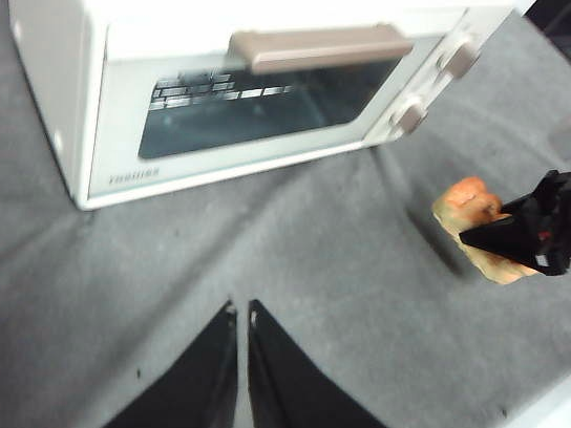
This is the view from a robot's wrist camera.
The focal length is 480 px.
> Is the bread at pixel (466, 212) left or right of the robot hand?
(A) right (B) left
A
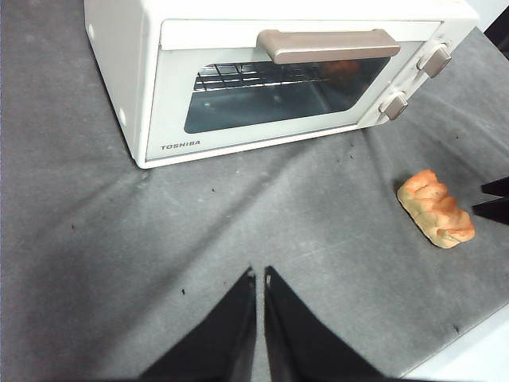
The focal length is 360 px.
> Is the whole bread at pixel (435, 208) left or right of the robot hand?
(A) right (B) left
A
